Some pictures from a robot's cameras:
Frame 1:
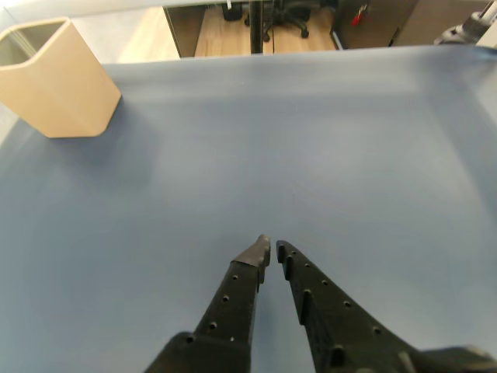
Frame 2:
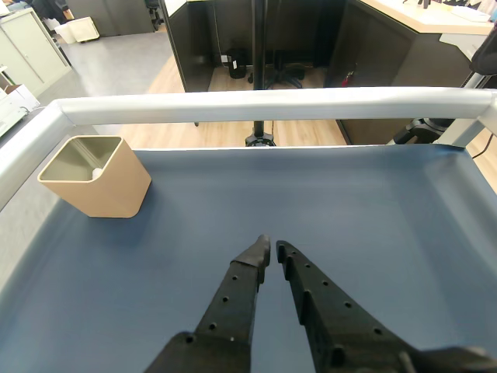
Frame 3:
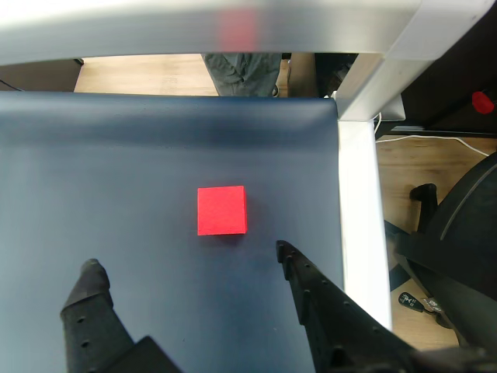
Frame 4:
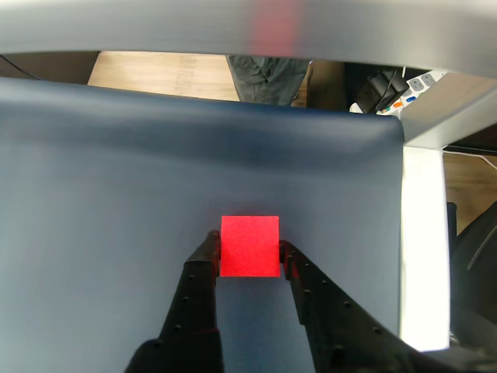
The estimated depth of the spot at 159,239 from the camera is 0.164 meters.
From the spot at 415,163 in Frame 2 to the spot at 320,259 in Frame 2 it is 0.256 meters.
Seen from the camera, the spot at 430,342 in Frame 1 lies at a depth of 0.136 meters.
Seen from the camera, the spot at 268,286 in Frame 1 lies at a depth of 0.155 meters.
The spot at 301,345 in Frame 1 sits 0.136 meters from the camera.
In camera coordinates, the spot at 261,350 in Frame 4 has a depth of 0.150 meters.
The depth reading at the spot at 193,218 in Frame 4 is 0.167 meters.
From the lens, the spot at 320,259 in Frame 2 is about 0.257 meters away.
